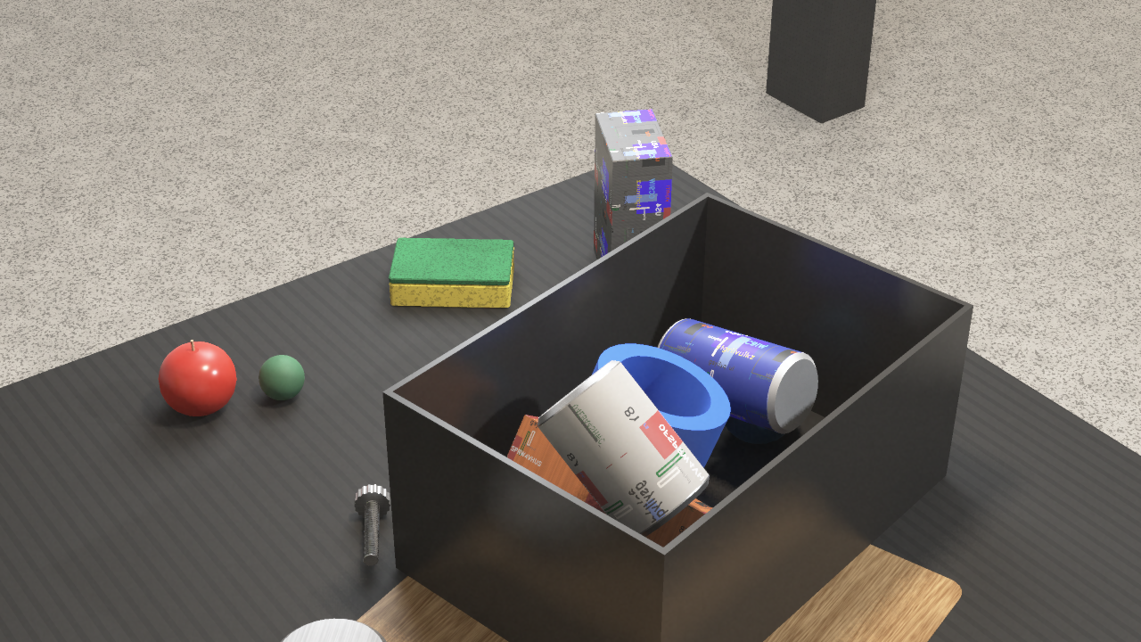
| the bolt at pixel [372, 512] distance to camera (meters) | 1.4 |
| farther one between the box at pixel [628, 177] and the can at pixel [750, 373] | box |
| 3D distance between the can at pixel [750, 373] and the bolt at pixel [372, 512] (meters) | 0.3 |
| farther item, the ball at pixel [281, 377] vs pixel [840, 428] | ball at pixel [281, 377] |
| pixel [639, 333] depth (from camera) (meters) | 1.5 |
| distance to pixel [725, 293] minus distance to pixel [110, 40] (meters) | -2.6 |
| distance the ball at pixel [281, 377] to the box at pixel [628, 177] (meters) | 0.4 |
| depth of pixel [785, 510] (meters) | 1.2 |
